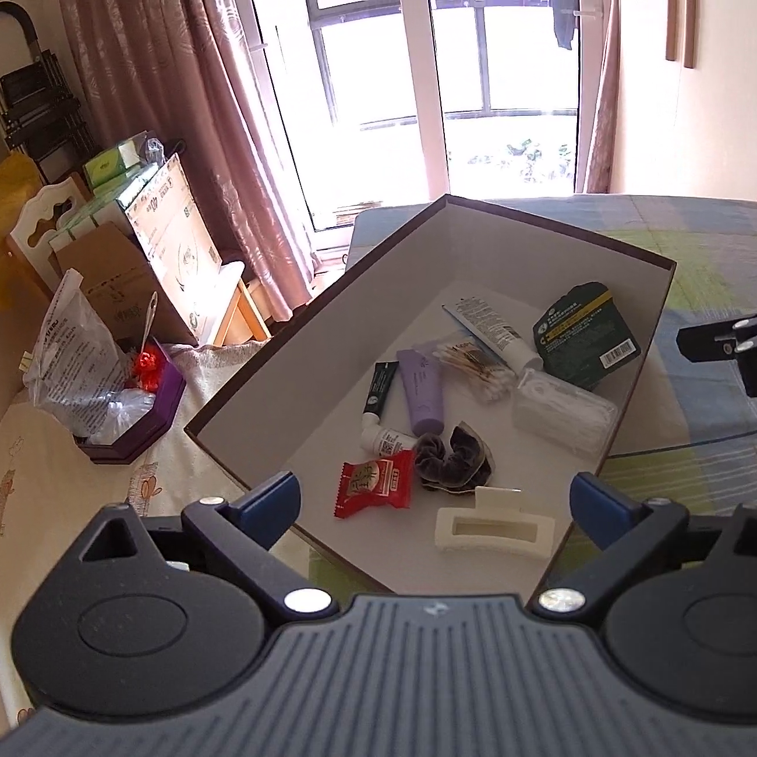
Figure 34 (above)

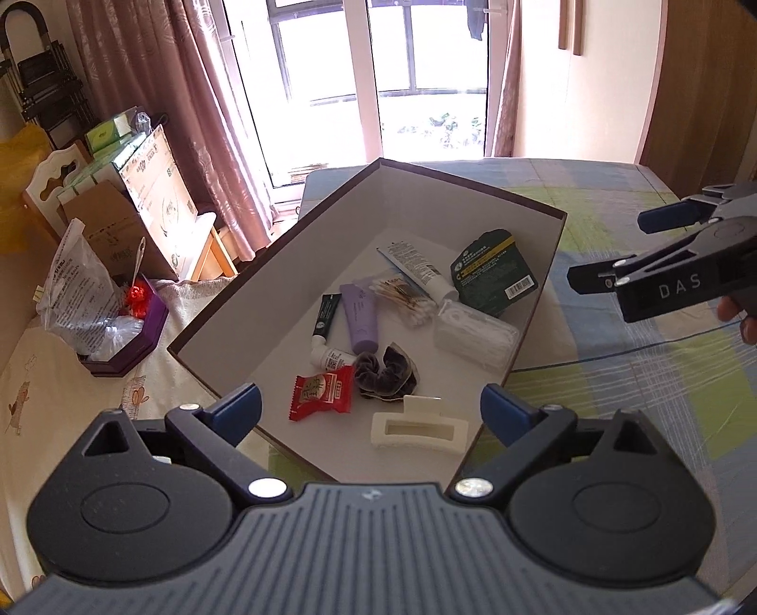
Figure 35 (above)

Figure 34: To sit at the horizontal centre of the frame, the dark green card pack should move left.
